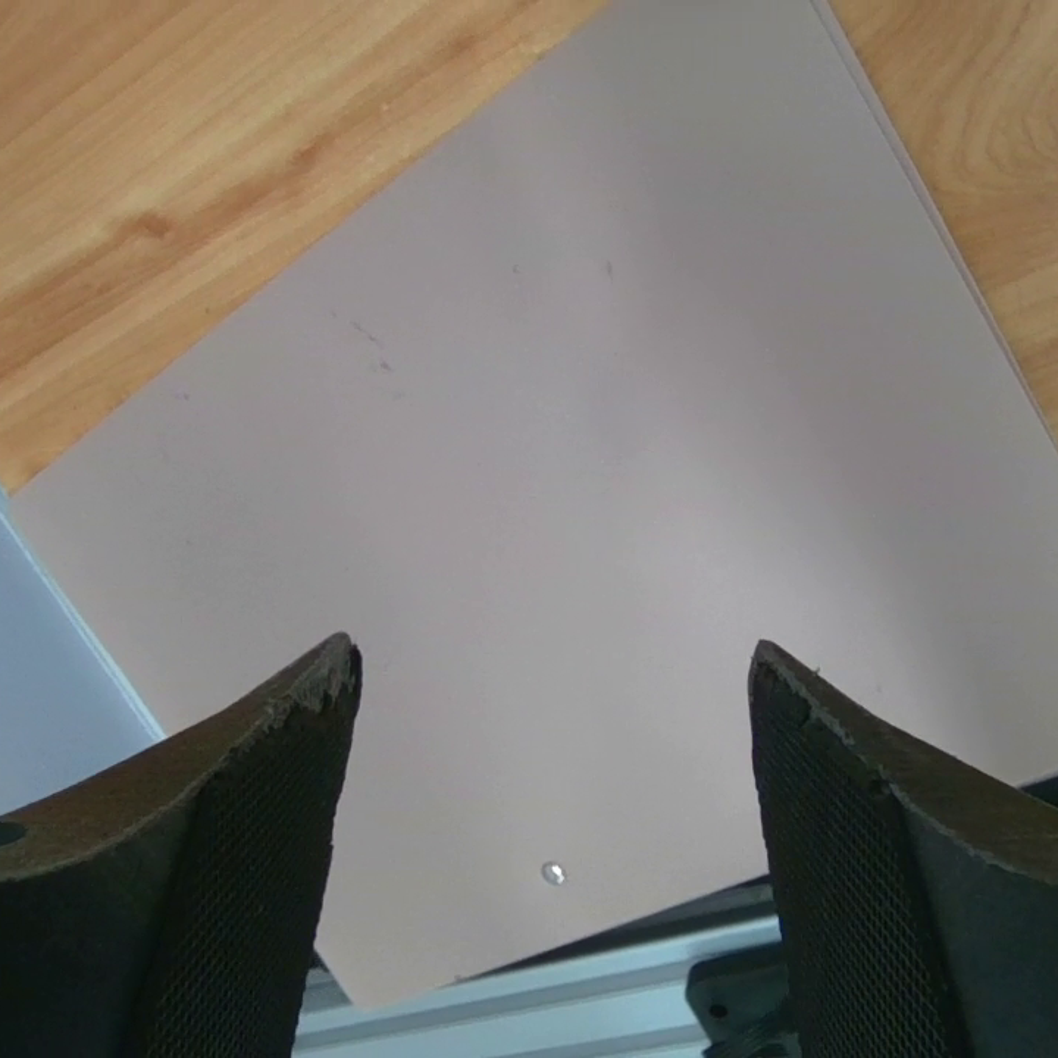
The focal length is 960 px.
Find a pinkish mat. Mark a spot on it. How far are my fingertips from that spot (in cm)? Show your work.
Where the fingertips would meet: pixel (550, 660), depth ≈ 14.9 cm
Pinkish mat: pixel (595, 443), depth ≈ 27.8 cm
Ahead = object depth − fingertip depth = 27.8 − 14.9 = 12.9 cm
Right of the fingertips ≈ 1.3 cm
Down from the fingertips ≈ -4.7 cm
Straight-line distance = √(ahead² + right² + down²) = √(12.9² + 1.3² + (-4.7)²) = 13.8 cm
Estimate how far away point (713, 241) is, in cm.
24.9
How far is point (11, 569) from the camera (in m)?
0.36
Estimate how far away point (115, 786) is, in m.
0.09
